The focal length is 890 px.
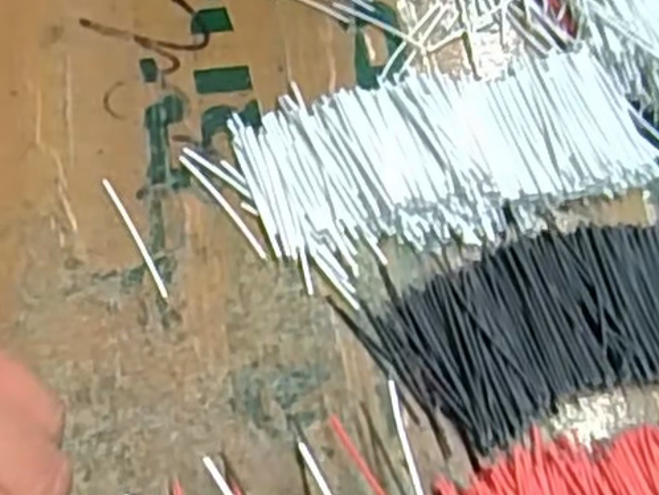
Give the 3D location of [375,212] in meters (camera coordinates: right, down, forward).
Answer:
(0.014, -0.011, 0.271)

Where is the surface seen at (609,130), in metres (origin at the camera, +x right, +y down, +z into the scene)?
(0.090, -0.037, 0.282)

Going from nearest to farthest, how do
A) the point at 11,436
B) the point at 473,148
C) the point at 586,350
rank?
the point at 11,436 < the point at 586,350 < the point at 473,148

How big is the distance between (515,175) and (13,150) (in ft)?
0.52

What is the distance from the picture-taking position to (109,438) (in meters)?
0.25

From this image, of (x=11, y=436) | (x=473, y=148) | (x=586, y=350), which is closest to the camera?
(x=11, y=436)

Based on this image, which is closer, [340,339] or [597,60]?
[340,339]

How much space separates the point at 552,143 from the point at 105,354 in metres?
0.15

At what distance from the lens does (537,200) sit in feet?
0.90

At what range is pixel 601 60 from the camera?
291 millimetres

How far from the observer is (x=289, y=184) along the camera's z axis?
10.97 inches

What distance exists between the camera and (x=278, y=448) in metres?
0.25

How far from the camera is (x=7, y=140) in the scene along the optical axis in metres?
0.29

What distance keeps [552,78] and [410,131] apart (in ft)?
0.17

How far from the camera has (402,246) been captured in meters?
0.27

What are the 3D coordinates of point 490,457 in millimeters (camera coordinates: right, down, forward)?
(43, 57, 240)

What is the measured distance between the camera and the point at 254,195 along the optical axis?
278 mm

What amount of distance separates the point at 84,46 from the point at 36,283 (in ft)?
0.29

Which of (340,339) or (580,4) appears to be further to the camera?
(580,4)

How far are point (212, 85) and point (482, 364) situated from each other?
129 mm

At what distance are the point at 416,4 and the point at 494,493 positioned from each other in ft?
0.56

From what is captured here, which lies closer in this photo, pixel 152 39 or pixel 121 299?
pixel 121 299

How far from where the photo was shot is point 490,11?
0.31m
